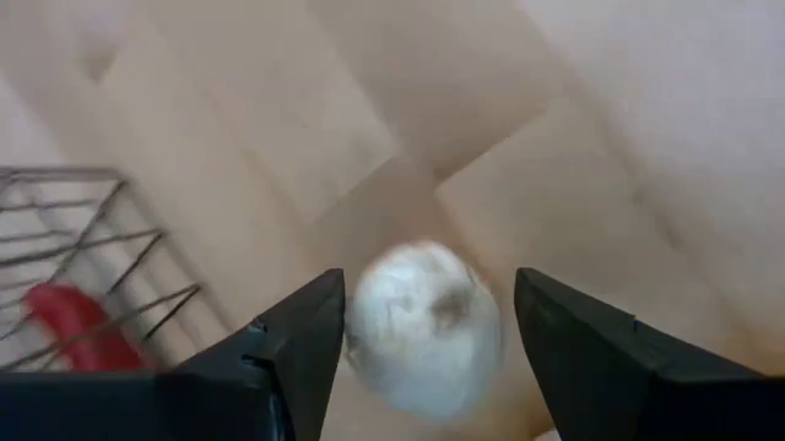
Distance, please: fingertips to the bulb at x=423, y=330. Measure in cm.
2.0
